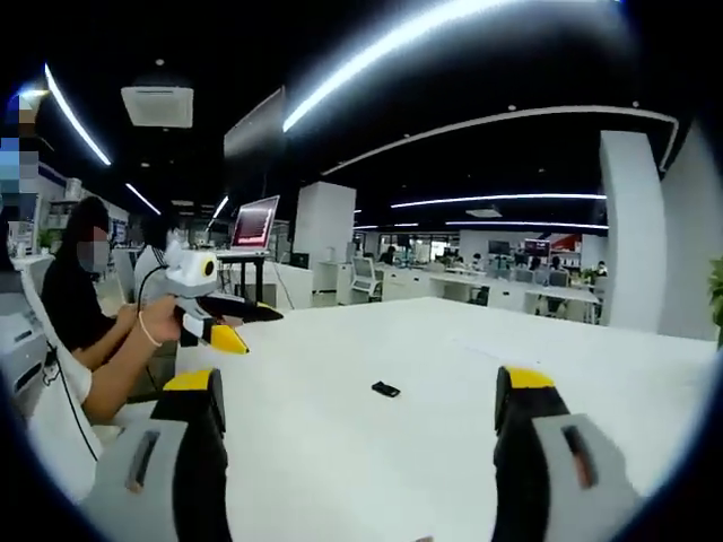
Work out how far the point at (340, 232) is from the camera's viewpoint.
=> 536.3 cm or so.
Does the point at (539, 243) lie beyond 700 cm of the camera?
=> No.
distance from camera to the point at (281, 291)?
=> That's 223.1 cm.
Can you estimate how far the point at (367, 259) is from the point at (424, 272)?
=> Close to 99.3 cm.
